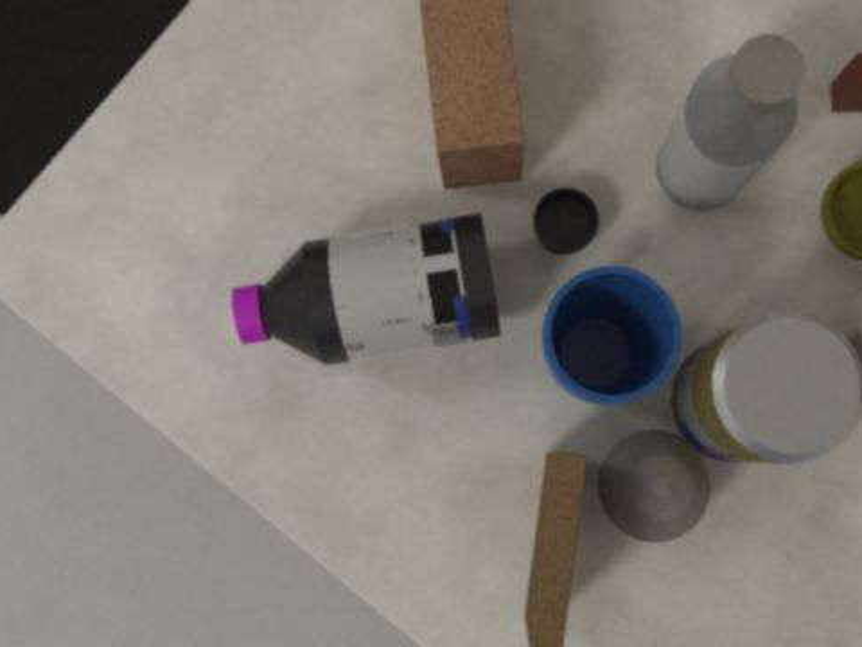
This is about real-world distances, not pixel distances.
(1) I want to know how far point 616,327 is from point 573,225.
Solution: approximately 6.1 centimeters
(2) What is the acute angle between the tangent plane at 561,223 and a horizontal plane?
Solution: approximately 0 degrees
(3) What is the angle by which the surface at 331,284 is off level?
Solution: approximately 4 degrees
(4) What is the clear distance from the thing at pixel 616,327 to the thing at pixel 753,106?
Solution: approximately 6.3 centimeters
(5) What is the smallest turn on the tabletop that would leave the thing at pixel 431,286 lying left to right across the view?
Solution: approximately 9 degrees
